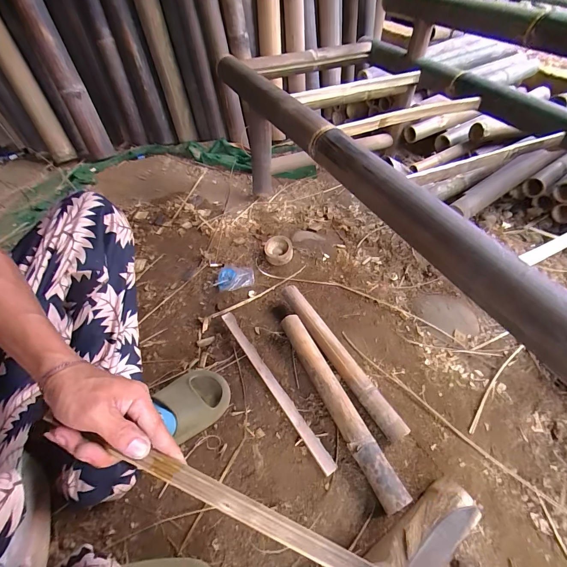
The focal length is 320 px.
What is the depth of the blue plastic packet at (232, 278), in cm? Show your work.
Endpoints: (216, 280), (254, 280)
Real size ≈ 9.9 cm
Apparent size = 254 − 216 = 38 px
Distance = focal length × real size / apparent size = 320 × 9.9 / 38 = 83.4 cm
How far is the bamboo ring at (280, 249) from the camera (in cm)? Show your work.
Endpoints: (278, 235), (278, 266)
Real size ≈ 8.6 cm
Apparent size = 266 − 235 = 31 px
Distance = focal length × real size / apparent size = 320 × 8.6 / 31 = 88.8 cm
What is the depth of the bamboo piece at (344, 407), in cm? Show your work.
Endpoints: (282, 319), (401, 510)
Real size ≈ 42.8 cm
Apparent size = √((401 − 282)² + (510 − 319)²) = 225 px
Distance = focal length × real size / apparent size = 320 × 42.8 / 225 = 60.9 cm
